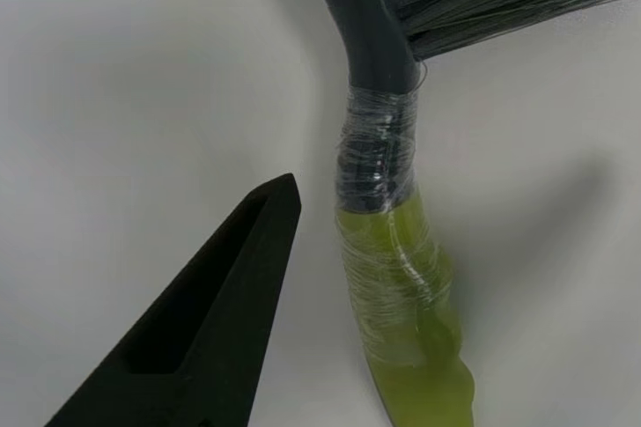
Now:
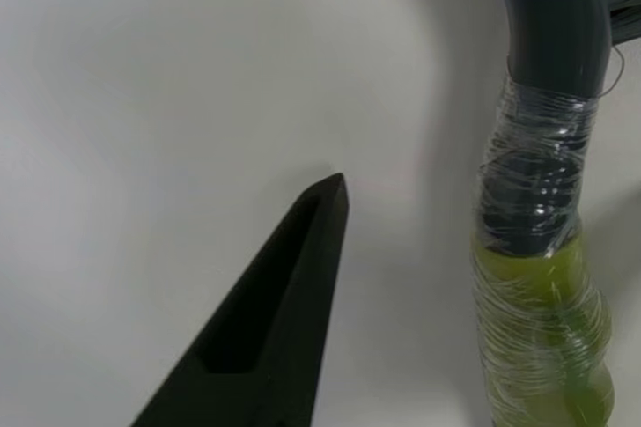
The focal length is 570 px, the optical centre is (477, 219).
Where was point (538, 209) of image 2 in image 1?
[375, 177]
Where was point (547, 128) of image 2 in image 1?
[373, 117]
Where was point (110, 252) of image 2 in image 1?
[59, 232]
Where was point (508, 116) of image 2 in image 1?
[349, 110]
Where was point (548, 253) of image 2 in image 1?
[384, 210]
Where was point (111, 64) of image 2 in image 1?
[62, 75]
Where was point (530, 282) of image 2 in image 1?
[371, 232]
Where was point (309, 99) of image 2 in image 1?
[223, 102]
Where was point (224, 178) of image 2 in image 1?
[156, 167]
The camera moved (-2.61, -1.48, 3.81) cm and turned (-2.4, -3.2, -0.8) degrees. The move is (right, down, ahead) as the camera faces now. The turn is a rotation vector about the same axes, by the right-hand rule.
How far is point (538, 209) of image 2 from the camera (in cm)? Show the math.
Same point in image 1: (375, 177)
Lens distortion: small
Corrected for the turn = (375, 177) rotated by (2.4, 3.2, 0.8) degrees = (408, 152)
Disparity in x = 408 - 538 = -130 px
Pixels from centre = 408 - 477 = -69 px
Depth = (focal length * move right - pixels from centre * move ahead) / disparity = (570 * (-2.61) - (-69) * 3.81) / (-130) = (-1487.7 - (-262.89)) / (-130) = -1224.81 / (-130) = 9.4 cm
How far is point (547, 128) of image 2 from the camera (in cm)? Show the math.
Same point in image 1: (373, 117)
Lens distortion: small
Corrected for the turn = (373, 117) rotated by (2.4, 3.2, 0.8) degrees = (406, 92)
Disparity in x = 406 - 547 = -141 px
Pixels from centre = 406 - 477 = -71 px
Depth = (focal length * move right - pixels from centre * move ahead) / disparity = (570 * (-2.61) - (-71) * 3.81) / (-141) = (-1487.7 - (-270.51)) / (-141) = -1217.19 / (-141) = 8.6 cm
